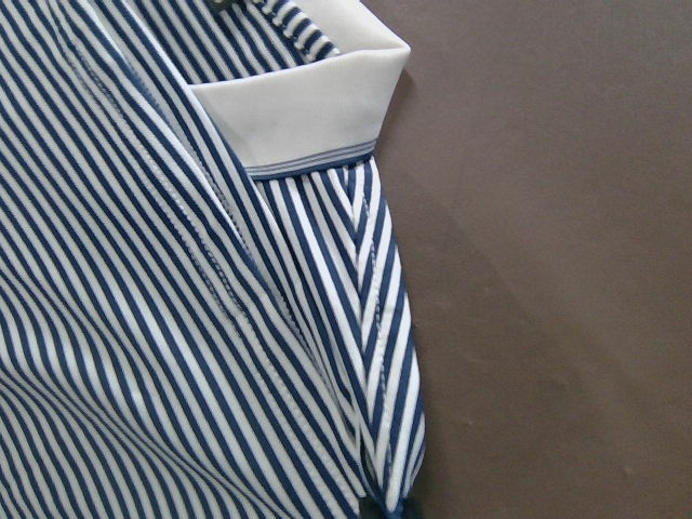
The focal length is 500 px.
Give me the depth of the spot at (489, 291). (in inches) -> 7.3
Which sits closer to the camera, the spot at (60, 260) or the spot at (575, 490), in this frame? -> spot at (575, 490)
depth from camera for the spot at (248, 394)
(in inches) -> 7.6
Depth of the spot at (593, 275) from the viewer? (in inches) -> 7.2
